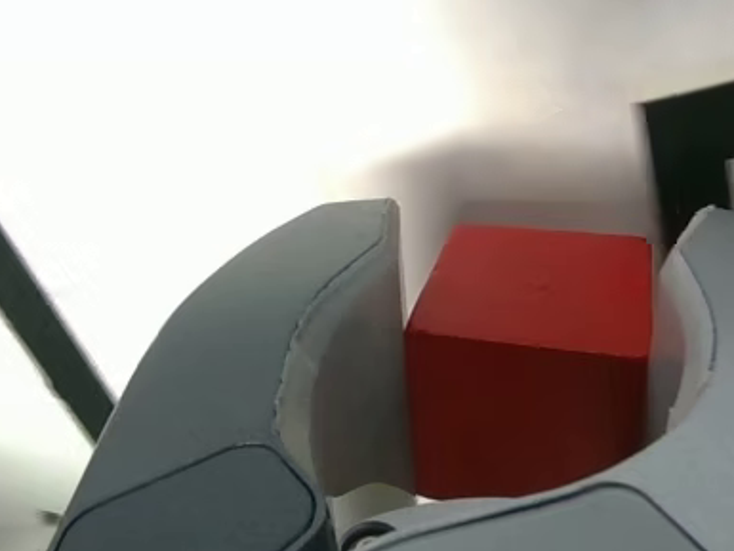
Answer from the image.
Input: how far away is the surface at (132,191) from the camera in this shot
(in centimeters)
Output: 19.8 cm
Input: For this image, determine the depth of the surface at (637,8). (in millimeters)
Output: 150 mm
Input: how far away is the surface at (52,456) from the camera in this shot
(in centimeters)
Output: 26.4 cm
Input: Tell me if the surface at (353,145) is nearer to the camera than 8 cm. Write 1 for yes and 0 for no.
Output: 0
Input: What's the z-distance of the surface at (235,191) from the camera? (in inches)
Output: 7.6 in
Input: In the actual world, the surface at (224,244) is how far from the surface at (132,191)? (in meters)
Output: 0.027 m
